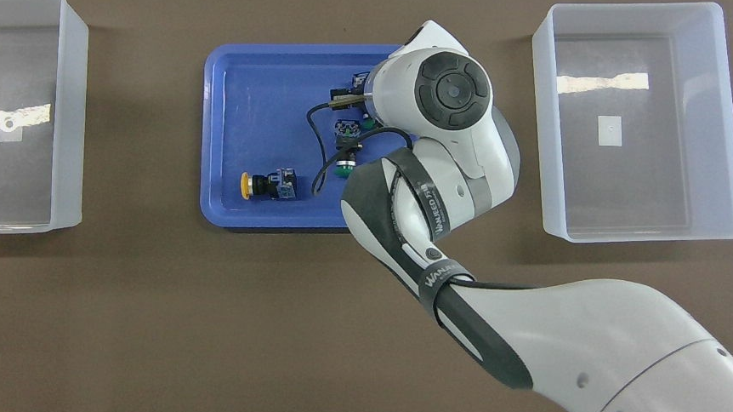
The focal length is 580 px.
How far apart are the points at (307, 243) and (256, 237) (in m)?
0.075
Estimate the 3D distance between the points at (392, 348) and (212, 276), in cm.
28.2
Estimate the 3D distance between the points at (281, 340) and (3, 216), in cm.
44.4
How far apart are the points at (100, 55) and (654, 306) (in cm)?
79.8
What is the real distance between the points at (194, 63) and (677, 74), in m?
0.741
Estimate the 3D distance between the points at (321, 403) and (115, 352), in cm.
30.2
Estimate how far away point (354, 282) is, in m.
0.853
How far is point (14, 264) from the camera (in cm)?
84.7
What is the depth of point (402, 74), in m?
0.550
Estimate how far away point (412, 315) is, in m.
0.847
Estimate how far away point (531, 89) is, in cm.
89.2
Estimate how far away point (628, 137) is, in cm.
88.6
